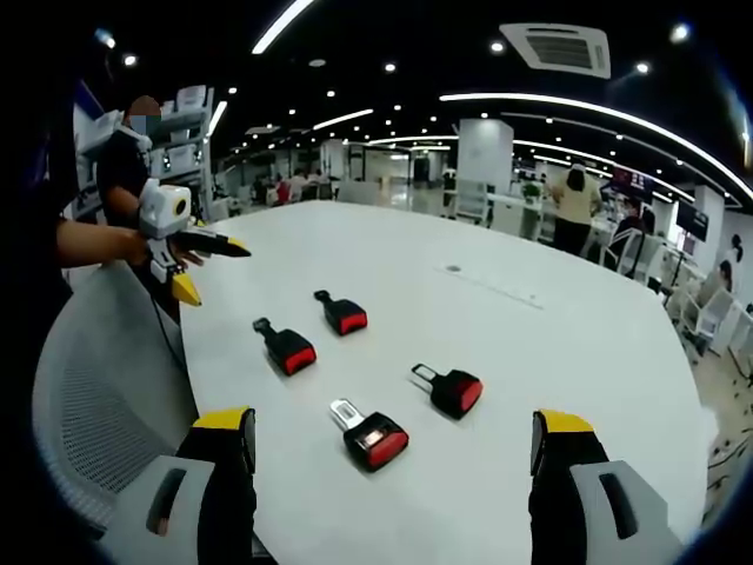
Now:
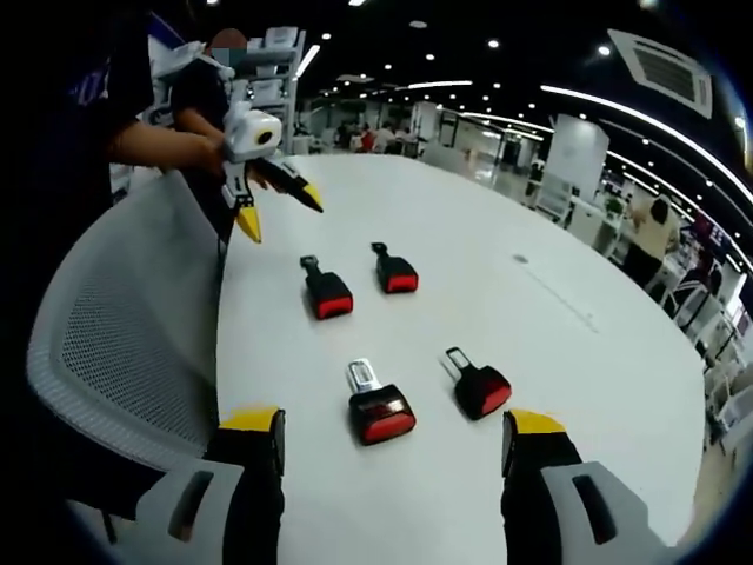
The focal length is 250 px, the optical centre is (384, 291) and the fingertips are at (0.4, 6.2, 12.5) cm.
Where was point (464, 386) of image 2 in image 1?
[438, 395]
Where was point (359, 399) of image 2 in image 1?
[352, 434]
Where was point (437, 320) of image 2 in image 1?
[394, 345]
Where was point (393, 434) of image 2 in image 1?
[393, 454]
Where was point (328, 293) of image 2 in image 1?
[290, 349]
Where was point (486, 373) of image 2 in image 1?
[453, 377]
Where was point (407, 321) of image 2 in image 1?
[368, 354]
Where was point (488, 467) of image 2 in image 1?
[486, 459]
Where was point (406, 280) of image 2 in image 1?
[356, 318]
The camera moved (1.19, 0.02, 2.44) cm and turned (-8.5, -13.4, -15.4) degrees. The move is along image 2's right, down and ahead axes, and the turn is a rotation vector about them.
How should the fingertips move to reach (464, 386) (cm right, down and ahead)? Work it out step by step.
In image 1: (438, 395)
Lens distortion: small
With the camera's turn undone = (438, 395) rotated by (8.5, 13.4, 15.4) degrees = (472, 378)
Parallax in x = 472 - 464 = 8 px, too small to triangulate
Estimated depth ~ 23.4 cm
Right of the camera ~ 8.2 cm
Down from the camera ~ 9.7 cm
From the fingertips = (right, down, depth) - fingertips = (8.2, 9.7, 23.4) - (0.4, 6.2, 12.5) = (7.8, 3.5, 10.9) cm
Between the fingers? no
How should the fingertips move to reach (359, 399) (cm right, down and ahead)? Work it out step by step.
In image 1: (352, 434)
Lens distortion: too large to triangulate
Estimated depth ~ 20.7 cm
Right of the camera ~ -2.2 cm
Down from the camera ~ 9.6 cm
From the fingertips = (right, down, depth) - fingertips = (-2.2, 9.6, 20.7) - (0.4, 6.2, 12.5) = (-2.6, 3.4, 8.2) cm
Between the fingers? no
